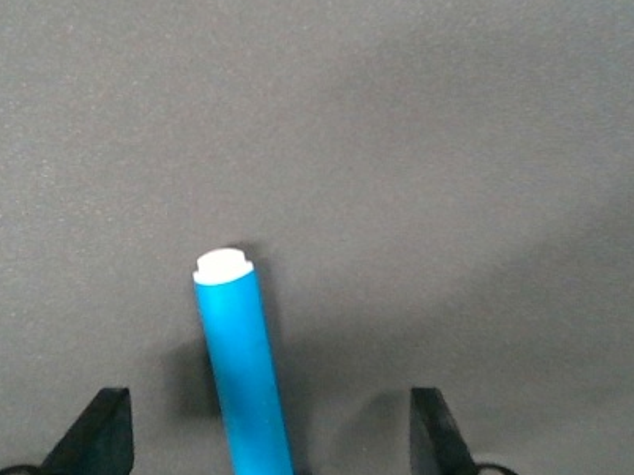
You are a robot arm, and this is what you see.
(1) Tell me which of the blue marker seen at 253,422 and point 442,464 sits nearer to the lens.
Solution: Point 442,464.
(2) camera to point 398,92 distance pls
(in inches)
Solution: 6.0 in.
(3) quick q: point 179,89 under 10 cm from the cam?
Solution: No.
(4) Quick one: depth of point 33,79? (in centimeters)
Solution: 15.1 cm.
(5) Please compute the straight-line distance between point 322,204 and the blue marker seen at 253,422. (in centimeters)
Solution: 5.8 cm.
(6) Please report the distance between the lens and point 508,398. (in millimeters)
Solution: 170 mm.
